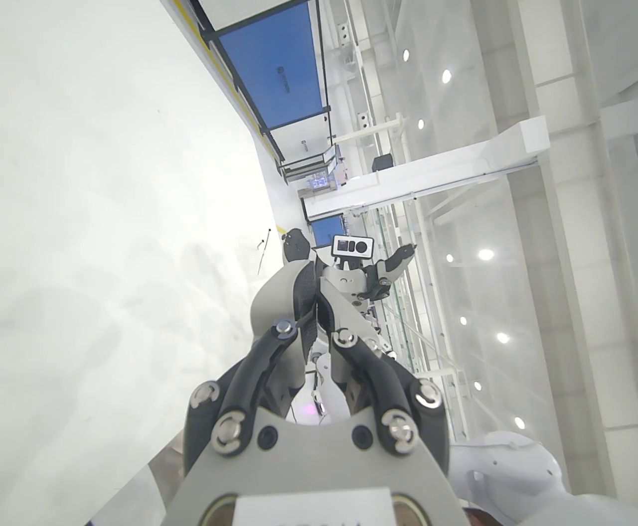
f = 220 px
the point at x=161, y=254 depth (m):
0.23
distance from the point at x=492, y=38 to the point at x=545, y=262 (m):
2.90
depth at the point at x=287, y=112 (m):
2.23
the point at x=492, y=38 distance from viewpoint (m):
2.80
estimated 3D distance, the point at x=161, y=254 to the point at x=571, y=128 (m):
3.99
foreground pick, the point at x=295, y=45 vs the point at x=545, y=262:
point at x=295, y=45
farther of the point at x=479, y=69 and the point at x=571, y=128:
point at x=479, y=69
